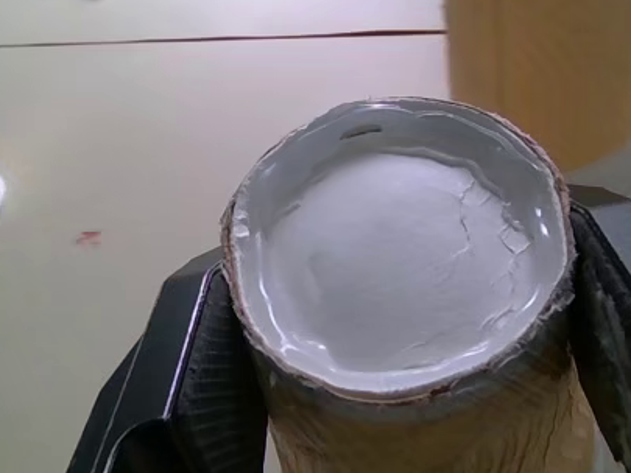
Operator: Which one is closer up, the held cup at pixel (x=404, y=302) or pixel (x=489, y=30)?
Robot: The held cup at pixel (x=404, y=302)
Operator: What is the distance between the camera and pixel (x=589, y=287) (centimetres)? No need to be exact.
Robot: 7 centimetres
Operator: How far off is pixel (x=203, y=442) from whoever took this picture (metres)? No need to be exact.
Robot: 0.07 metres
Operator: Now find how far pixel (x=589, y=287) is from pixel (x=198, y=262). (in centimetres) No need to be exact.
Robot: 5 centimetres
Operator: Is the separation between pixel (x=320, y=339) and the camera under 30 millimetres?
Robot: No
